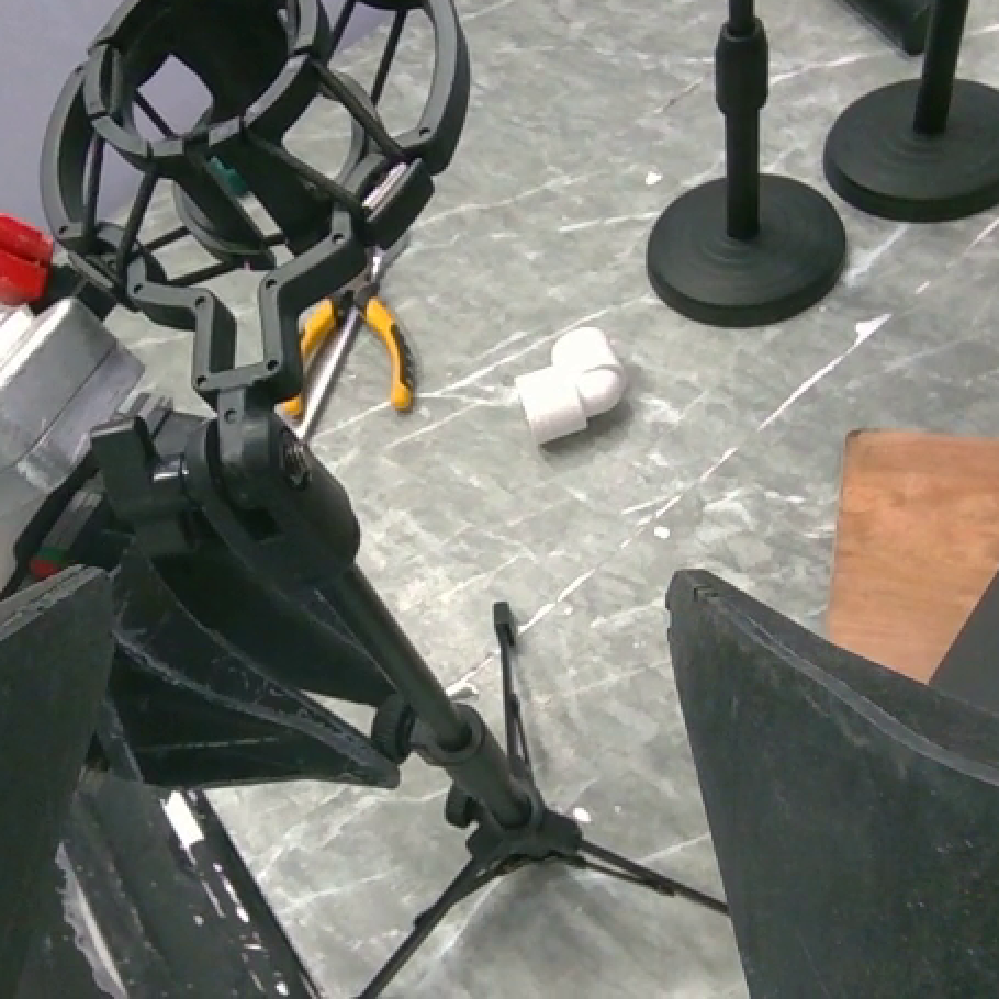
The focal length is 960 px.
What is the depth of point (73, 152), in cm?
20.6
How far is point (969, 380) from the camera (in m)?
0.471
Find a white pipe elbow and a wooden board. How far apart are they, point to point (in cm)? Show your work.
White pipe elbow: pixel (569, 394), depth ≈ 49.6 cm
Wooden board: pixel (936, 492), depth ≈ 43.2 cm
Gap across the image ≈ 16.5 cm
Depth gap = 49.6 - 43.2 = 6.4 cm
Total distance = √(gap across the image² + depth gap²) = √(16.5² + 6.4²) = 17.7 cm
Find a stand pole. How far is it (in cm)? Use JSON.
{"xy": [929, 141], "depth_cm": 54.0}
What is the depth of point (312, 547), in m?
0.190
